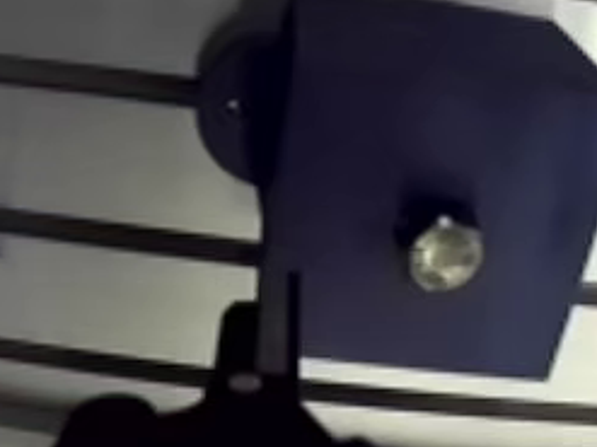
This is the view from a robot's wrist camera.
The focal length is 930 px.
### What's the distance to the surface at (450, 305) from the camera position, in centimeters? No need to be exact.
21 centimeters

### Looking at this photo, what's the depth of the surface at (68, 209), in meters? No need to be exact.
0.28 meters

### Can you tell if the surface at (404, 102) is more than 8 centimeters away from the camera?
Yes

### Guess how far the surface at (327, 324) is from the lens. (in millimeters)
215 millimeters

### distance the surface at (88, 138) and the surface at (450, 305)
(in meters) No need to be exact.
0.12 meters

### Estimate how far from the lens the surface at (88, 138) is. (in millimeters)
270 millimeters

